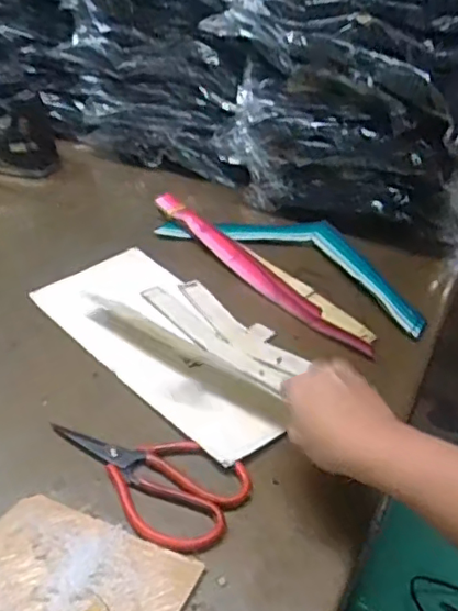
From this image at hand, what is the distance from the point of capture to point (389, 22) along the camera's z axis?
2.243ft

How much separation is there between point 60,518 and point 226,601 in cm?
14.5

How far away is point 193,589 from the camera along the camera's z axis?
440 millimetres

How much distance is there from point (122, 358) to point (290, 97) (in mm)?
365

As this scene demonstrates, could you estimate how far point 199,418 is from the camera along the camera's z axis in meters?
0.57

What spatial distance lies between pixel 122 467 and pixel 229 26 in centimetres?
51.3

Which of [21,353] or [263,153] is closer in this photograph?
[21,353]

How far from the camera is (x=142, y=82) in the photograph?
91.8 centimetres

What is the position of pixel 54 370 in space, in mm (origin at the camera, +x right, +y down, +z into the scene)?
(-169, 64, 622)

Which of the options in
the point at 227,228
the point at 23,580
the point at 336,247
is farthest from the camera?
the point at 227,228

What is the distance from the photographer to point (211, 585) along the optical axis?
1.462 ft

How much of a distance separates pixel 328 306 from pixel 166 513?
12.05 inches

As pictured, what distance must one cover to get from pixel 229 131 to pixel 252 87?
80 millimetres

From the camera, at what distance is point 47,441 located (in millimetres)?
551

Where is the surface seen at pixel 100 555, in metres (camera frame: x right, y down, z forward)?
(-0.094, 0.183, 0.457)

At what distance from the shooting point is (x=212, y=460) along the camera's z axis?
1.735 feet

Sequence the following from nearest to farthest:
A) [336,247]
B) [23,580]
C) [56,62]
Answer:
[23,580], [336,247], [56,62]

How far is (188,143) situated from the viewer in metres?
0.93

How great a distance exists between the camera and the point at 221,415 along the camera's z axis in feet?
1.87

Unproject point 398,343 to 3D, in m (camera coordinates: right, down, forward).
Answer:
(0.177, 0.040, 0.662)

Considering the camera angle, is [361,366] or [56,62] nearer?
[361,366]

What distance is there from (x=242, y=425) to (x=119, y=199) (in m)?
0.50

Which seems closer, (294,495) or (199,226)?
(294,495)
